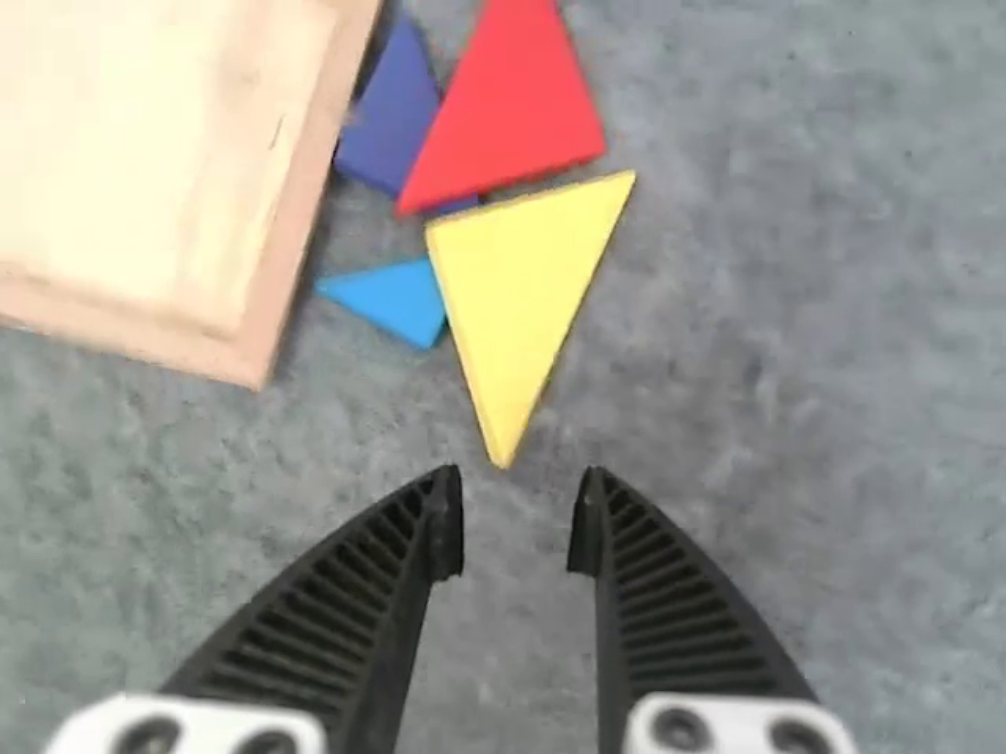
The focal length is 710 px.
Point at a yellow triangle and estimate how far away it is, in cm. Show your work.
Location: (519, 286)
Opposite edges: (432, 260), (572, 322)
Size in the image = sqrt((572 - 432)^2 + (322 - 260)^2) = 153 px
Actual size ≈ 4.4 cm
Distance from the camera = focal length * actual size / size in the image = 710 * 4.4 / 153 = 20.4 cm
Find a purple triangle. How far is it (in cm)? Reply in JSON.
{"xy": [389, 120], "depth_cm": 20.1}
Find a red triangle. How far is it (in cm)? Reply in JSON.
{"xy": [506, 107], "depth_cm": 21.0}
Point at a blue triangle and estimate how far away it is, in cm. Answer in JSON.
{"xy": [389, 297], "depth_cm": 19.7}
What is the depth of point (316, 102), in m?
0.198
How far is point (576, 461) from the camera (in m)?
0.213
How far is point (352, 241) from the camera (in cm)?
20.4
